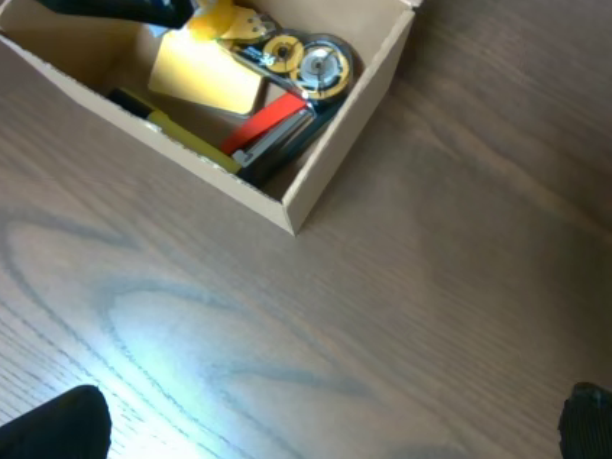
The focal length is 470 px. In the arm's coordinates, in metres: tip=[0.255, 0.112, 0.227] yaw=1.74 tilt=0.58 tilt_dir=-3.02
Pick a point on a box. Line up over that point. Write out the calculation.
Box: at (91, 54)
Where the gripper would land: (320, 351)
Error right in the picture ≈ -0.159 m
Error up in the picture ≈ 0.201 m
Picture right, in the arm's axes = (cos(yaw), sin(yaw)) = (cos(1.74), sin(1.74)) = (-0.168, 0.986)
Picture up, in the arm's axes = (-sin(yaw), cos(yaw)) = (-0.986, -0.168)
Move = error right × picture right + error up × picture up = -0.159 × (-0.168, 0.986) + 0.201 × (-0.986, -0.168) = (-0.171, -0.191) m
Target = tip + move = (0.255, 0.112) + (-0.171, -0.191) = (0.084, -0.079) m
Distance to move = √((-0.171)² + (-0.191)²) = 0.256 m
Lined up to begin with (within 0.02 m)? 0.256 ≥ 0.02, so no
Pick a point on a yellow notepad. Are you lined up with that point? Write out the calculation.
Yellow notepad: at (197, 73)
Where the gripper would land: (320, 351)
Error right in the picture ≈ -0.091 m
Error up in the picture ≈ 0.197 m
Picture right, in the arm's axes = (cos(yaw), sin(yaw)) = (cos(1.74), sin(1.74)) = (-0.168, 0.986)
Picture up, in the arm's axes = (-sin(yaw), cos(yaw)) = (-0.986, -0.168)
Move = error right × picture right + error up × picture up = -0.091 × (-0.168, 0.986) + 0.197 × (-0.986, -0.168) = (-0.179, -0.123) m
Target = tip + move = (0.255, 0.112) + (-0.179, -0.123) = (0.076, -0.011) m
Distance to move = √((-0.179)² + (-0.123)²) = 0.217 m
Lined up (within 0.02 m)? 0.217 ≥ 0.02, so no
